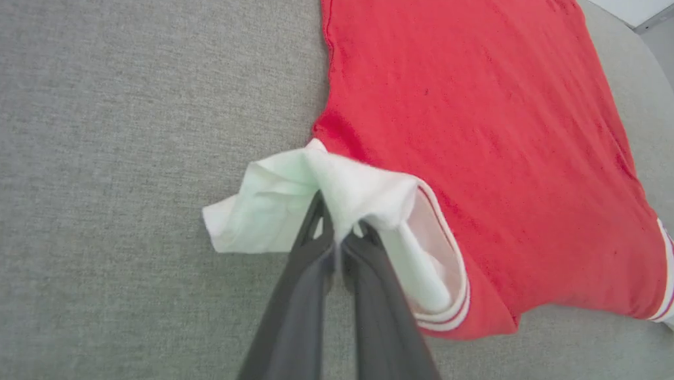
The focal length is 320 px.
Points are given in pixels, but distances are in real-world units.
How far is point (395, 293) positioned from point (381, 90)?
0.159 meters

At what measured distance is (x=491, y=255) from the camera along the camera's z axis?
21.2cm

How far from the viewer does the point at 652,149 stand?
364mm

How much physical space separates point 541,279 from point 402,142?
0.136m

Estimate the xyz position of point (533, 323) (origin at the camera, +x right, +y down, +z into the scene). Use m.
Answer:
(0.136, 0.093, 0.228)

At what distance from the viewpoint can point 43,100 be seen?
0.423 ft

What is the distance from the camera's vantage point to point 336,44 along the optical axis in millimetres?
198

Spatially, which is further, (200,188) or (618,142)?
(618,142)

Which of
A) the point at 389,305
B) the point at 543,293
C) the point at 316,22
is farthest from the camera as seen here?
the point at 543,293

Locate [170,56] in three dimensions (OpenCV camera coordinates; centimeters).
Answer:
(-8.5, -6.8, 15.6)

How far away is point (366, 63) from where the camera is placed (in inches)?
8.00

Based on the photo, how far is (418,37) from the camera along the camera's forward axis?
0.230 m

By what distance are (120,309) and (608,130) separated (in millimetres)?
418

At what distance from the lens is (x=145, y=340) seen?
0.438 ft

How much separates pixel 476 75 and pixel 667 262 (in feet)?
0.736

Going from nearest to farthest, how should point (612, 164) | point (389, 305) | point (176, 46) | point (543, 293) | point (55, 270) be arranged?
point (389, 305), point (55, 270), point (176, 46), point (543, 293), point (612, 164)

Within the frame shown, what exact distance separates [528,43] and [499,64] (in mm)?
55

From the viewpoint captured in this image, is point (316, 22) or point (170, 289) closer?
point (170, 289)

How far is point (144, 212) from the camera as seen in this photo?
13.9cm

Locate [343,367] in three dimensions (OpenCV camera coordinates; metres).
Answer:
(0.003, 0.090, 0.166)

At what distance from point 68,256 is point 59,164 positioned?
0.127 ft

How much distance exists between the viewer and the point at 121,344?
0.130 m

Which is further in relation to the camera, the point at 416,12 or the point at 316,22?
the point at 416,12
